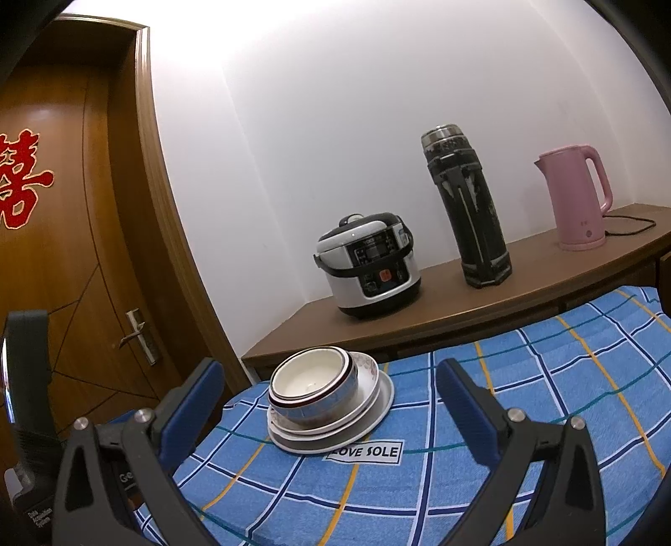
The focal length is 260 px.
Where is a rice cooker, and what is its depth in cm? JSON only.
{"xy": [369, 269], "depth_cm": 50.5}
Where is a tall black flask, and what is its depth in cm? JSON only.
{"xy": [466, 210], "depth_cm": 40.4}
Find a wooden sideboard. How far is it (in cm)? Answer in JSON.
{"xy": [545, 261], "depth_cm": 41.1}
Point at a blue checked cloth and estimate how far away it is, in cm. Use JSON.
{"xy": [518, 378], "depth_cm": 24.6}
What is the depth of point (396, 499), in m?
0.175
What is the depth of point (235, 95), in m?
0.816
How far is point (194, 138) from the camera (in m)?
0.612
